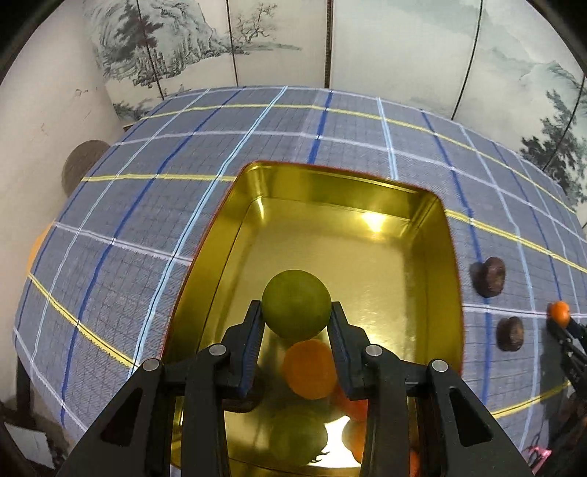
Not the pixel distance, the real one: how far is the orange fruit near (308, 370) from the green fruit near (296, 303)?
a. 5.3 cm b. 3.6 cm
a
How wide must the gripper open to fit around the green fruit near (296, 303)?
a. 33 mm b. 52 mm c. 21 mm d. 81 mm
a
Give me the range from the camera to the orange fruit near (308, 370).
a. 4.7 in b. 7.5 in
a
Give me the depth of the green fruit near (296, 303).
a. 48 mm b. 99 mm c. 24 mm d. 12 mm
b
